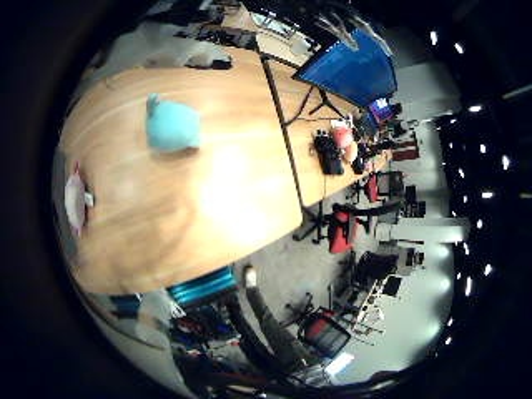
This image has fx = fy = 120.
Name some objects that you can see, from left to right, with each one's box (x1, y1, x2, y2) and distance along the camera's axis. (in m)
black desk phone: [314, 130, 344, 175], 0.544 m
red office chair: [328, 209, 357, 253], 0.877 m
pink round object: [332, 126, 354, 148], 0.596 m

